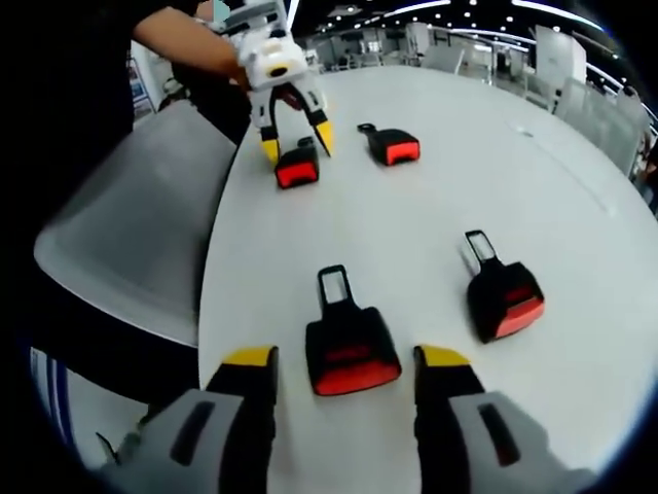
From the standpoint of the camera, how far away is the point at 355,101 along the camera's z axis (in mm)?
484

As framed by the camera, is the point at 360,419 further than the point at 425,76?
No

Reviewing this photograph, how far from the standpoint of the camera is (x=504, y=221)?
16.7 centimetres

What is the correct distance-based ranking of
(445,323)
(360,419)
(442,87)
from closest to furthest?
(360,419) → (445,323) → (442,87)

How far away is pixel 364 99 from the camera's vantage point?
488mm

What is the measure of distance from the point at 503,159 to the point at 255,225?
356 mm

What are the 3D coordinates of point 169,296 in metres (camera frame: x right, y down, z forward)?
(-0.162, 0.044, 0.160)

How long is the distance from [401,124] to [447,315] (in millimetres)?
345

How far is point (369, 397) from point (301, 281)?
0.101m

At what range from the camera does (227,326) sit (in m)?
0.154

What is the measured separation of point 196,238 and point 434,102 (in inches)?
23.12

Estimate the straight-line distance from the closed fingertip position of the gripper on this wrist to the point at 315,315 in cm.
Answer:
3.5

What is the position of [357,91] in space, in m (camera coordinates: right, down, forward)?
(0.070, -0.541, 0.583)

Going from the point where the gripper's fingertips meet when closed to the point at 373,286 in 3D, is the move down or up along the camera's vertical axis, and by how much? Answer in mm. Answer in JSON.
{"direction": "up", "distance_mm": 36}

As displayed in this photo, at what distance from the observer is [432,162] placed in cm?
24.2

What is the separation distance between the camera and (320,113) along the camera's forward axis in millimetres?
251

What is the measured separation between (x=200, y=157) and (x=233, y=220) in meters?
0.181

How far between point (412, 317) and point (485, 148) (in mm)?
299

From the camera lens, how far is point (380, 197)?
0.704ft

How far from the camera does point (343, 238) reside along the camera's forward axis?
189 mm

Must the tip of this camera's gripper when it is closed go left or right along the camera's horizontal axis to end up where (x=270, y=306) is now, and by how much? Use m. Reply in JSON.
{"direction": "left", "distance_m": 0.055}

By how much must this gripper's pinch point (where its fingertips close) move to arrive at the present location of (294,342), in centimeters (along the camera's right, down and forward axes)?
(-3.3, 0.1, 1.4)

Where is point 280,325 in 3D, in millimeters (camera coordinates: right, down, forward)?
(-41, 54, 149)

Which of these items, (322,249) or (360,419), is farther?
(322,249)

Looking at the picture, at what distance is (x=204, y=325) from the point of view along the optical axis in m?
0.158

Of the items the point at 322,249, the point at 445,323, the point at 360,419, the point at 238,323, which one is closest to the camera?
the point at 360,419
